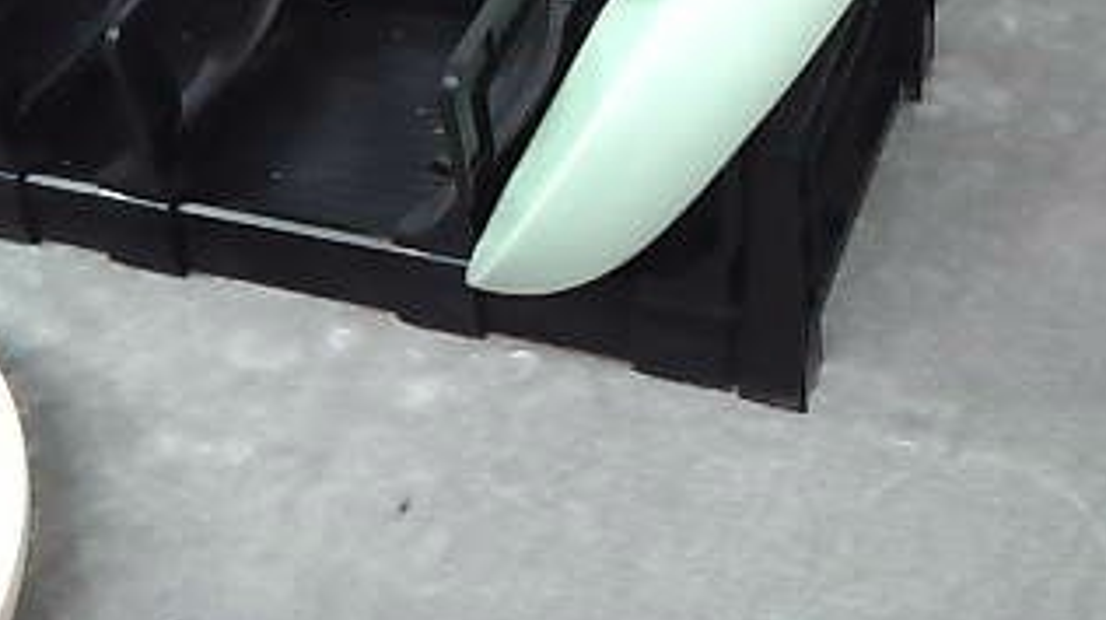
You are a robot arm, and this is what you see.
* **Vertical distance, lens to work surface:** 11.7 in
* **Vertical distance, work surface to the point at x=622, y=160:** 4.0 in
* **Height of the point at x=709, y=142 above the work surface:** 4.0 in
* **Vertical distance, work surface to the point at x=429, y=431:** 0.0 in
